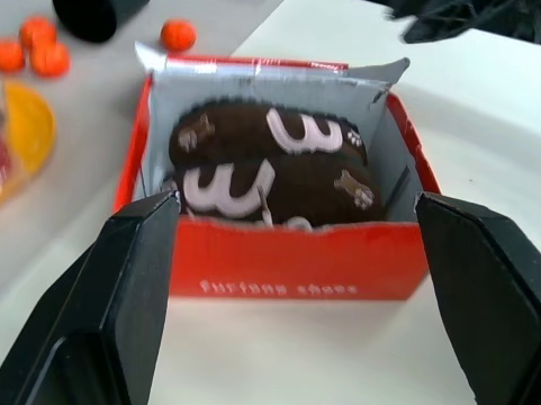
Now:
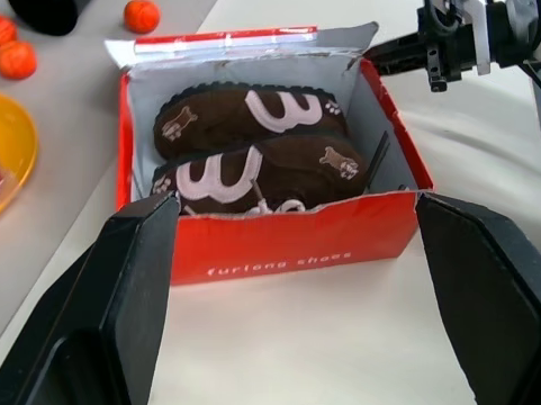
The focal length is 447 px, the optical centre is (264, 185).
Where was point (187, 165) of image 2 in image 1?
[196, 171]
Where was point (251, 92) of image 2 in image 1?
[272, 110]
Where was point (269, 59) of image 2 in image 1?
[295, 80]
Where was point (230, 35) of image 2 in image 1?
[261, 62]
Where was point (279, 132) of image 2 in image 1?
[296, 154]
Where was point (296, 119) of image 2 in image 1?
[315, 143]
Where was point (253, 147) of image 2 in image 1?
[266, 162]
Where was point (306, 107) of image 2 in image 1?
[327, 132]
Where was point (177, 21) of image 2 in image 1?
[211, 45]
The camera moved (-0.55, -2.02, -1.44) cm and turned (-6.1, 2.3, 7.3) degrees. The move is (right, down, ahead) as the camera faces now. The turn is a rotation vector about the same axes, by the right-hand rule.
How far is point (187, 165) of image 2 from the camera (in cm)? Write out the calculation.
In image 1: (196, 171)
Lens distortion: small
Without the rotation = (196, 171) rotated by (6.1, -2.3, -7.3) degrees = (173, 133)
Shift in y = 133 - 165 = -32 px
Pixels from centre = 133 - 185 = -52 px
Depth = (focal length * move down - pixels from centre * move ahead) / shift = (447 * (-2.02) - (-52) * (-1.44)) / (-32) = (-902.94 - 74.88) / (-32) = -977.82 / (-32) = 30.6 cm
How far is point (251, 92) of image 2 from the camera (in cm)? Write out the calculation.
In image 1: (272, 110)
Lens distortion: small
Without the rotation = (272, 110) rotated by (6.1, -2.3, -7.3) degrees = (241, 61)
Shift in y = 61 - 92 = -31 px
Pixels from centre = 61 - 185 = -124 px
Depth = (focal length * move down - pixels from centre * move ahead) / shift = (447 * (-2.02) - (-124) * (-1.44)) / (-31) = (-902.94 - 178.56) / (-31) = -1081.5 / (-31) = 34.9 cm
